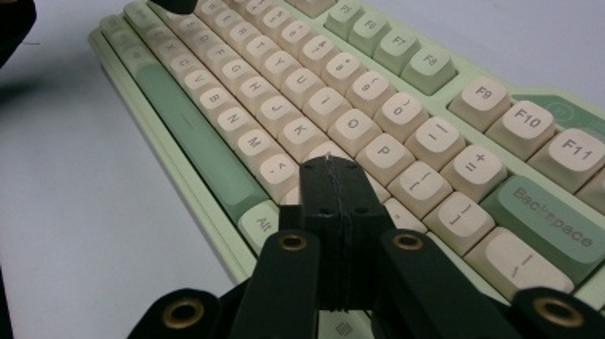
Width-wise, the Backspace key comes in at 1.8 cm.
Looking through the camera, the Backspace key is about 11.3 cm away.
